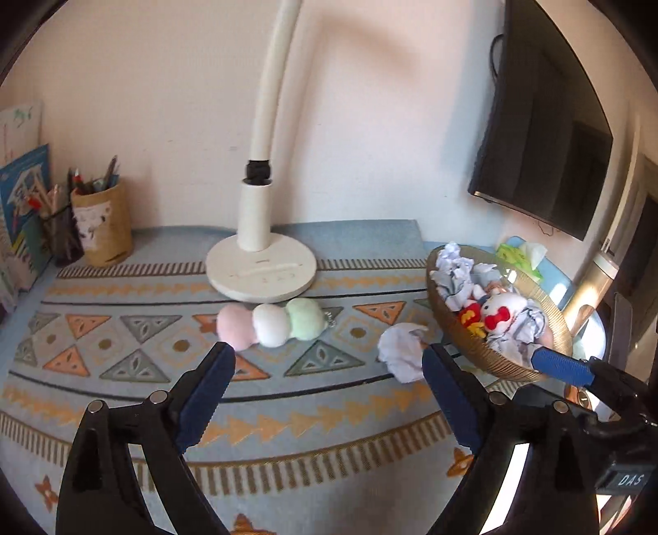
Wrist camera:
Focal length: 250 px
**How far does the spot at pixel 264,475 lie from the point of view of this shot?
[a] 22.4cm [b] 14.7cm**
b

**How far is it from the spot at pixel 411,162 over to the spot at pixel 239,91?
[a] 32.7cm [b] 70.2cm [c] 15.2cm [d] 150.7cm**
a

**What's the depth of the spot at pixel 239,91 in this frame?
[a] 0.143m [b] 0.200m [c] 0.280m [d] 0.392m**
c

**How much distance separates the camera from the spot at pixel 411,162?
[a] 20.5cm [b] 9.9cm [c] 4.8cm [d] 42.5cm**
d

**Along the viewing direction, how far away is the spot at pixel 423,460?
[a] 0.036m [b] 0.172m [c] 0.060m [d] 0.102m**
b

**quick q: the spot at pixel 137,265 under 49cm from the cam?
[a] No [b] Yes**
b

